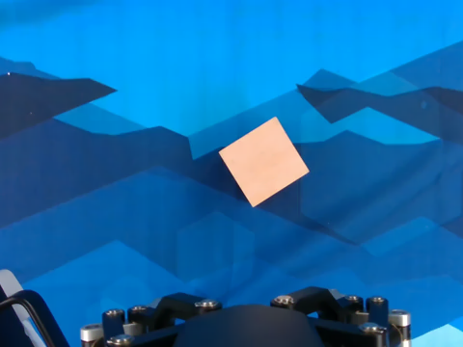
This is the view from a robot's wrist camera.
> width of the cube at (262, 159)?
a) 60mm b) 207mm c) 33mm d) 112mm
a
